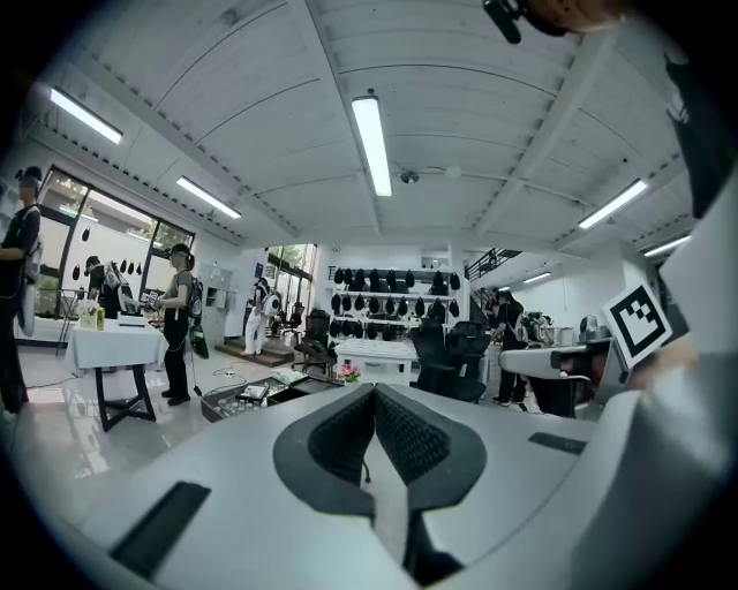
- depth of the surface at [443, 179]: 1.978 m.
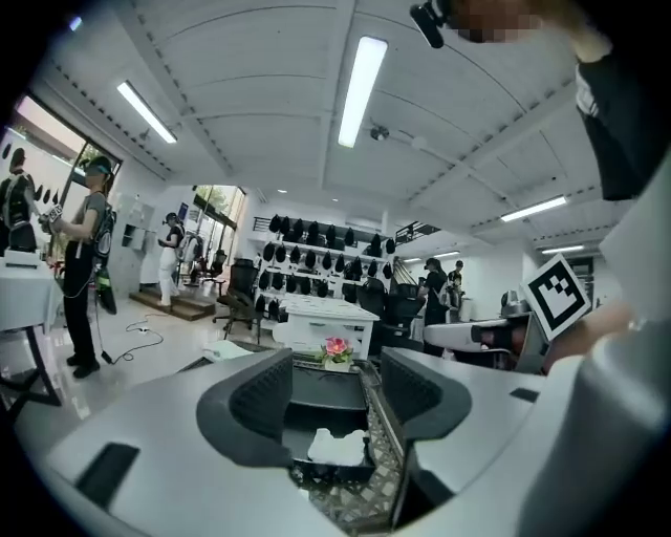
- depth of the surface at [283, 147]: 2.070 m.
